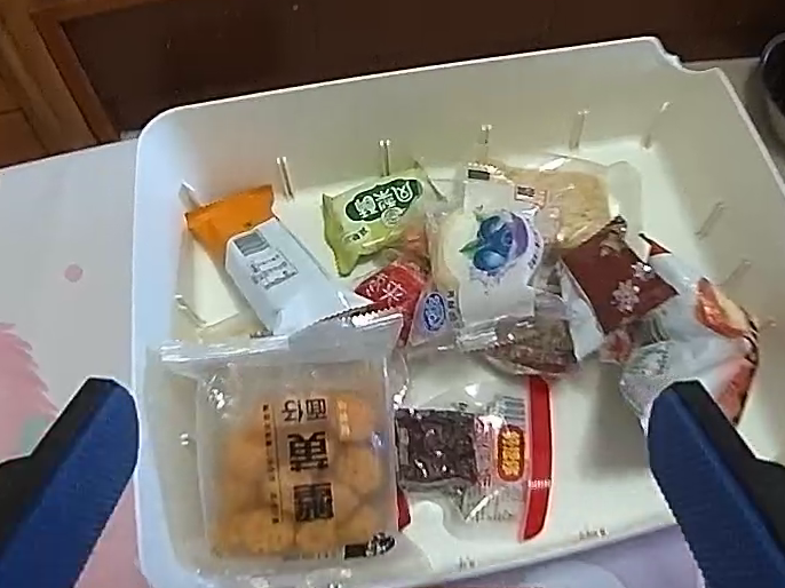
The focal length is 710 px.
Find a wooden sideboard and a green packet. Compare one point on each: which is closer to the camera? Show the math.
Wooden sideboard: at (220, 10), depth ≈ 110.8 cm
Green packet: at (361, 222), depth ≈ 39.3 cm
Compare the depths: 39.3 < 110.8
Closer to the camera: green packet
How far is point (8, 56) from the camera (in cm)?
95.3
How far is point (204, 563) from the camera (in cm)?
26.2
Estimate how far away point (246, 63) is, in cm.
122.8
